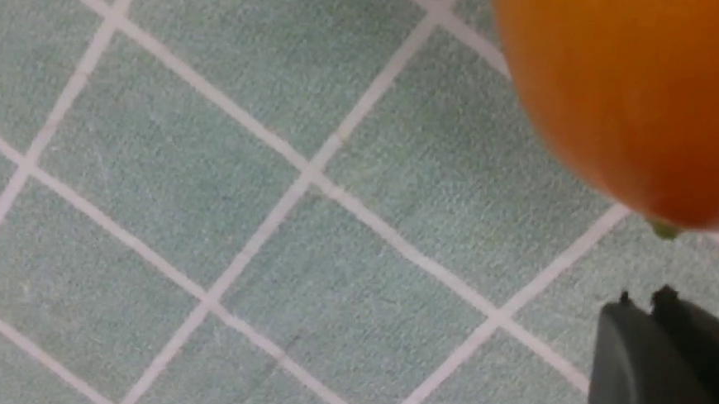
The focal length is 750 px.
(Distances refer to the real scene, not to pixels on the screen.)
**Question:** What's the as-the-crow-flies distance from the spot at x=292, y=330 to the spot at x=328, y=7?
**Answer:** around 6.9 cm

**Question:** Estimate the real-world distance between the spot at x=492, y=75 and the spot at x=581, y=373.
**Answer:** around 6.3 cm

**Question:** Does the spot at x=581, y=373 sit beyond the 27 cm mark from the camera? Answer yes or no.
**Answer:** no

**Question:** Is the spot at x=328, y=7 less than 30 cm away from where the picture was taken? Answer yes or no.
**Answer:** yes

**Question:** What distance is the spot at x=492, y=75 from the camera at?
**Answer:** around 13.3 cm

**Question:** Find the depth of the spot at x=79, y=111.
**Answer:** around 15.3 cm

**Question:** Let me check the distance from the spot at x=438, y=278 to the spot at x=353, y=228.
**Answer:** around 2.0 cm

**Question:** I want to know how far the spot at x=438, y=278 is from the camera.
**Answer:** around 15.0 cm

